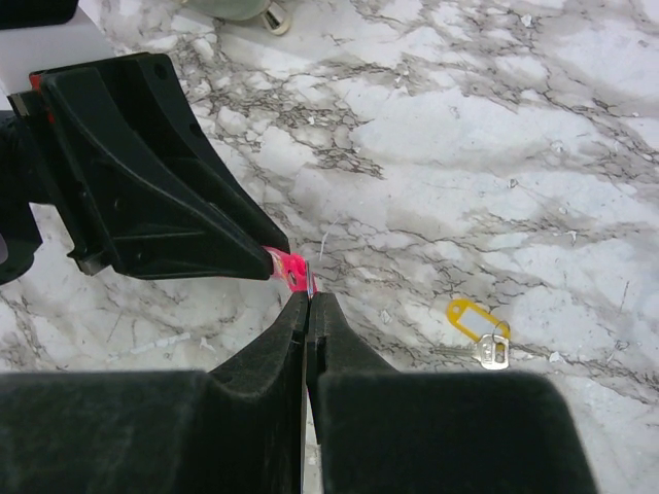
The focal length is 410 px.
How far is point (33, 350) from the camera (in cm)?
39.7
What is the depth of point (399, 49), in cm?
37.1
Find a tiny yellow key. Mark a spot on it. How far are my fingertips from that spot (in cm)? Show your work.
Where the fingertips would meet: pixel (312, 298), depth ≈ 14.9 cm
Tiny yellow key: pixel (477, 323), depth ≈ 29.9 cm
Ahead = object depth - fingertip depth = 29.9 - 14.9 = 15.0 cm
Right of the fingertips ≈ 11.5 cm
Down from the fingertips ≈ 3.7 cm
Distance = √(ahead² + right² + down²) = √(15.0² + 11.5² + 3.7²) = 19.3 cm
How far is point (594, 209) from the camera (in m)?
0.298
